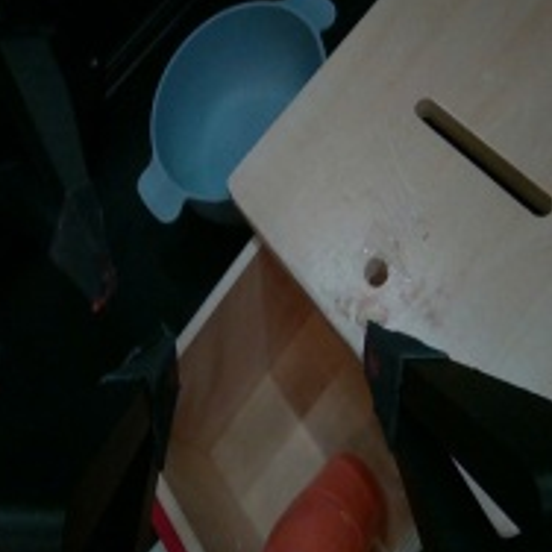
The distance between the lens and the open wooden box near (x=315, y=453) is 26.3 cm.
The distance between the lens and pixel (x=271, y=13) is 32.0 cm.
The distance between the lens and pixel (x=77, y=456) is 8.1 cm.
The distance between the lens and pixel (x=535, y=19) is 19.8 cm.
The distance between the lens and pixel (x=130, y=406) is 9.9 cm.
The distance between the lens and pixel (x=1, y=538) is 6.7 cm.
